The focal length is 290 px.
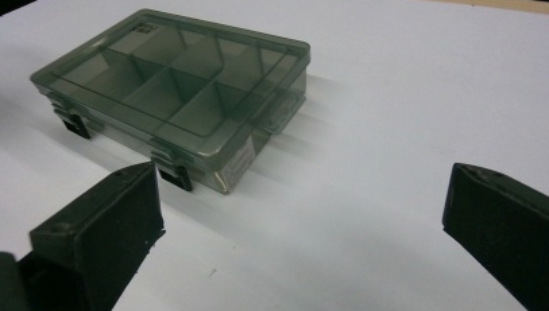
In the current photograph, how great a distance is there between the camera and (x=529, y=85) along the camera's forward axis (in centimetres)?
25.0

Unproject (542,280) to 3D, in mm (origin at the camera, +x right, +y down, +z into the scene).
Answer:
(60, 28, 66)

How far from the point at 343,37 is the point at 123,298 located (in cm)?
31.1

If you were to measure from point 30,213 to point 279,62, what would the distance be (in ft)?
0.710

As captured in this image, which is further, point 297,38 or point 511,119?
point 297,38

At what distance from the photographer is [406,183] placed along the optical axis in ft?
0.659

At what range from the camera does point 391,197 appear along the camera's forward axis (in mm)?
196

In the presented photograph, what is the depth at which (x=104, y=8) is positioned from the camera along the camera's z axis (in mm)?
427

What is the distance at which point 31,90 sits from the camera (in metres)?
0.310

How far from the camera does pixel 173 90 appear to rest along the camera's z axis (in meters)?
0.252

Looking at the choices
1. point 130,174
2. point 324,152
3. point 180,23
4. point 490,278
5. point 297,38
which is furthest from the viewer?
point 297,38

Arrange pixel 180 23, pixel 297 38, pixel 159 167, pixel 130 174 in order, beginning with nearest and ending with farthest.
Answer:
pixel 130 174
pixel 159 167
pixel 180 23
pixel 297 38

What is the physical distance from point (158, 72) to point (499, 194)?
0.252 meters

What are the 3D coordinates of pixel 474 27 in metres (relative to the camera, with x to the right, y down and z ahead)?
(0.213, -0.137, 0.309)

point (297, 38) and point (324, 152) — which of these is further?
point (297, 38)

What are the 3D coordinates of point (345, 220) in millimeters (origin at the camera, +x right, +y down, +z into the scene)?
(46, 42, 189)

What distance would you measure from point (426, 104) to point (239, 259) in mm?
197

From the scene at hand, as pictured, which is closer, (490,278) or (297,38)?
(490,278)

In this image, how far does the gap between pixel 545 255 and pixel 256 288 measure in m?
0.135

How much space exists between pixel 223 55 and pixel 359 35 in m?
0.152

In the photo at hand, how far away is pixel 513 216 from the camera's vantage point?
71mm

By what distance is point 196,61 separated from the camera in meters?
0.261

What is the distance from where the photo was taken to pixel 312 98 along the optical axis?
10.37 inches
